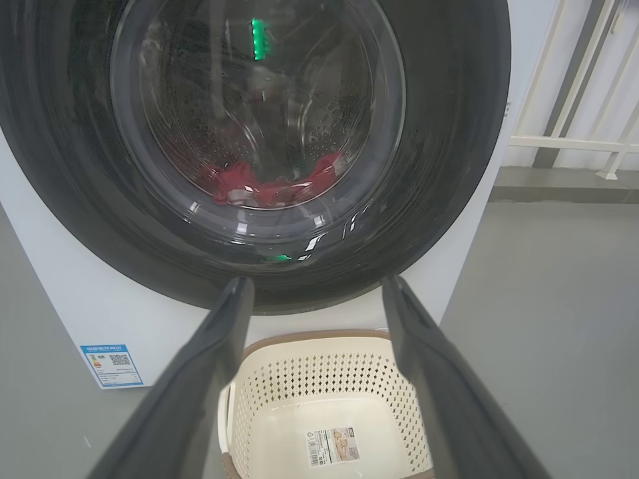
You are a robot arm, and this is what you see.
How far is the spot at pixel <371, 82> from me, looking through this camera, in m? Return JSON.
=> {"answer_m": 0.390}
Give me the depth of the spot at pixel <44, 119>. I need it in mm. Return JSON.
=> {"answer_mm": 301}
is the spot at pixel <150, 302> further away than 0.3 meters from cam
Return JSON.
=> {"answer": true}
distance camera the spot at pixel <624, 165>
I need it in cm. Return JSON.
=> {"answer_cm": 148.8}
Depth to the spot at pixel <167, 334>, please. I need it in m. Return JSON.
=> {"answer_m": 0.506}
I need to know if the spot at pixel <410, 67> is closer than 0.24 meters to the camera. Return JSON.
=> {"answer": false}
